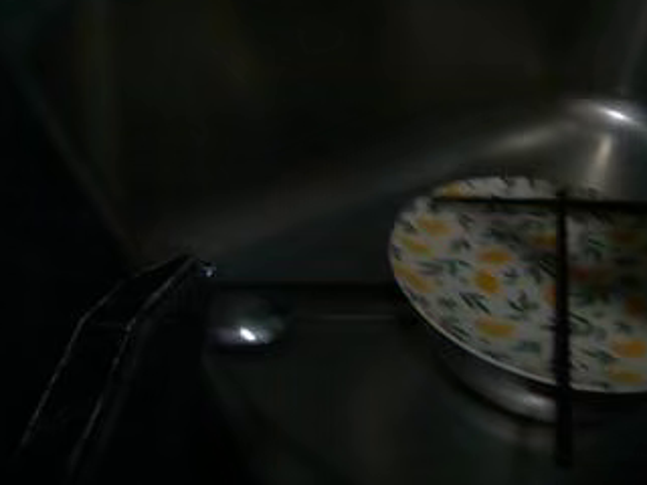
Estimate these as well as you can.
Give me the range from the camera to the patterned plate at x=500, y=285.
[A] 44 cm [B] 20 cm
A
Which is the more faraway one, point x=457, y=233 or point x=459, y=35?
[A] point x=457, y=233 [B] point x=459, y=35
B
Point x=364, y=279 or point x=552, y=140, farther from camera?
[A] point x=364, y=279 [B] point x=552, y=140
B
